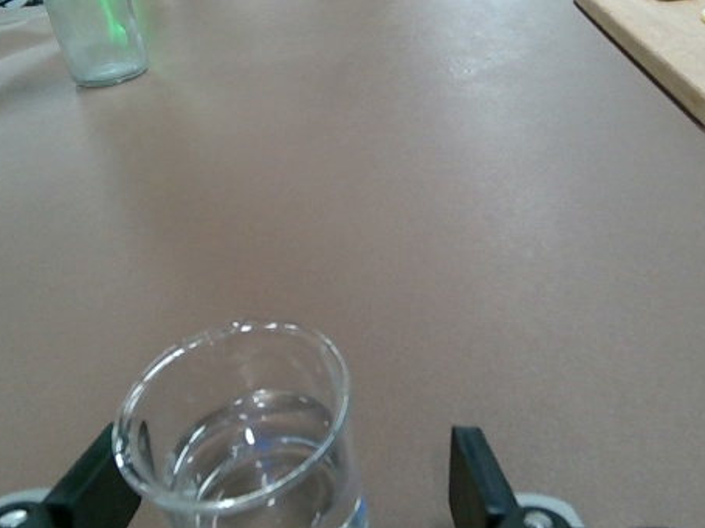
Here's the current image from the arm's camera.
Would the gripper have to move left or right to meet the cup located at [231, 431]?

Left.

